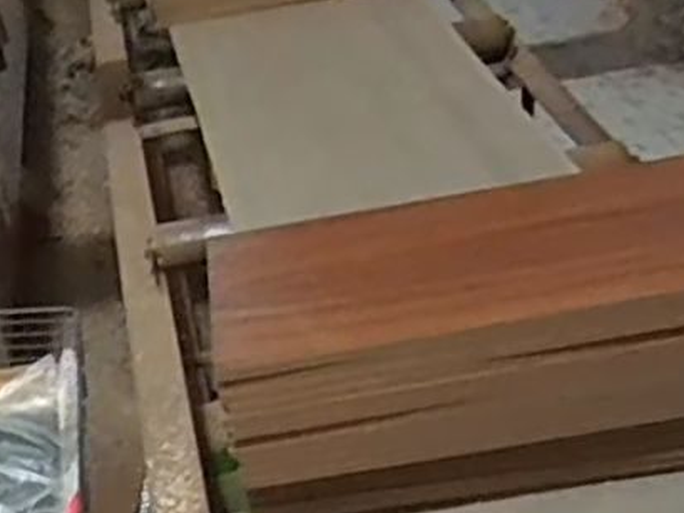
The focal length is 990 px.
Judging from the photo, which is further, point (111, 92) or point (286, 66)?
point (111, 92)

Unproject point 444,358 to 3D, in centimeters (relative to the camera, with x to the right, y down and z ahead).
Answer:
(7.0, 7.0, 67.3)

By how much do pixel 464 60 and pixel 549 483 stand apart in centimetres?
83.9

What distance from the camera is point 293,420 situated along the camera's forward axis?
678 millimetres

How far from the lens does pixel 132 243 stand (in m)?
1.231

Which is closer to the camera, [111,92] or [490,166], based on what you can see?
[490,166]

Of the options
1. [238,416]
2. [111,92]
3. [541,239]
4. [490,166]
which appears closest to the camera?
[238,416]

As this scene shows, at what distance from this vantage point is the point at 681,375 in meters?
0.702

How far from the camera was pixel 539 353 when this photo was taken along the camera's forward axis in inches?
26.80

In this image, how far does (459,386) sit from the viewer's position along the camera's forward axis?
688mm

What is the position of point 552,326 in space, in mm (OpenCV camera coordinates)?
(143, 48, 670)

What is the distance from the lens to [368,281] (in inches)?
28.00

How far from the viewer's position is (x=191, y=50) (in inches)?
54.81

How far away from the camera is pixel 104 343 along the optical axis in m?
2.078

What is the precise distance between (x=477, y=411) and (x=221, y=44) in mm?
766

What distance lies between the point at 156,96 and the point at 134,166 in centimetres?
18.5

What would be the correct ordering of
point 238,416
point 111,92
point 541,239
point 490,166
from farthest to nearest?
1. point 111,92
2. point 490,166
3. point 541,239
4. point 238,416

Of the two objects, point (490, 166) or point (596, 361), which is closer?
point (596, 361)

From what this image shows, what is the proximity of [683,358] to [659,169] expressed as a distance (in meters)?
0.194

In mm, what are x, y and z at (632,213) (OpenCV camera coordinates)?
(223, -33, 765)

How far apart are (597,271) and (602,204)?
0.299ft

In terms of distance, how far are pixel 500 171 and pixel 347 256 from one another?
0.582 metres

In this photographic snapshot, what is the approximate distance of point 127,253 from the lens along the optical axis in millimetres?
1234
